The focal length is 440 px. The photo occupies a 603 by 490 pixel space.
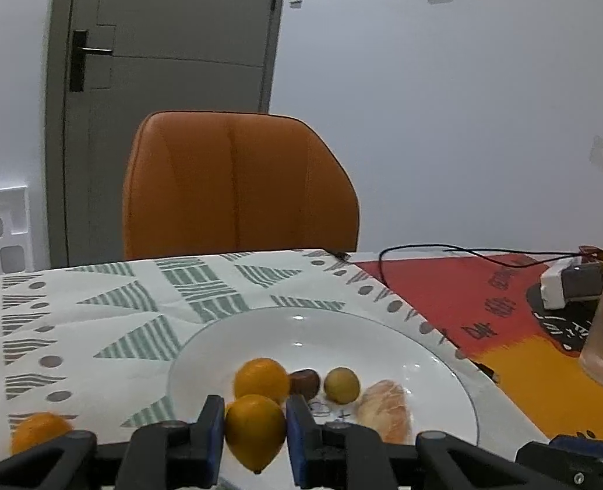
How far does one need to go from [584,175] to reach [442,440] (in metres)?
0.828

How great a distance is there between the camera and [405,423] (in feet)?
0.873

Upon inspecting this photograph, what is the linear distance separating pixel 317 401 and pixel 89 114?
1.456m

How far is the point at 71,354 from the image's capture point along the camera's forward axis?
298 millimetres

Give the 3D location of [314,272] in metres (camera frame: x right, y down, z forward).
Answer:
(0.015, 0.032, 0.517)

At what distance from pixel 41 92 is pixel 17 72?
12.3 centimetres

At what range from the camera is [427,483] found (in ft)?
0.263

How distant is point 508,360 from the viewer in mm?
415

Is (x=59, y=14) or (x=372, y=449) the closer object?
(x=372, y=449)

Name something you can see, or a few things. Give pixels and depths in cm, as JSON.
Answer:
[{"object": "yellow-orange lemon", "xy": [255, 432], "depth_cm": 12.2}, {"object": "dark plum", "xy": [304, 381], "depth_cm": 28.8}, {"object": "yellow-green fruit", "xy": [342, 384], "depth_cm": 29.5}, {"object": "orange chair", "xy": [237, 184], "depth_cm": 80.2}, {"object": "white plate", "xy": [425, 356], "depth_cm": 32.1}]

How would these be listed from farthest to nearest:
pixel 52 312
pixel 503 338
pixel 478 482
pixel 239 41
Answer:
pixel 239 41 → pixel 503 338 → pixel 52 312 → pixel 478 482

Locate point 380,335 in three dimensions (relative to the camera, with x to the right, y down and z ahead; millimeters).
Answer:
(65, 72, 344)

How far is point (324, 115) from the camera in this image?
1.441 m

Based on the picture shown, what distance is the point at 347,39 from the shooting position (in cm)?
129.1

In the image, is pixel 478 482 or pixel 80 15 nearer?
pixel 478 482

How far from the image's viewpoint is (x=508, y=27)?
80.3 centimetres

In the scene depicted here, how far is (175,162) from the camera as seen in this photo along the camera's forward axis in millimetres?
689

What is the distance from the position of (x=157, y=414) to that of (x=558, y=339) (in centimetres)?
48.1
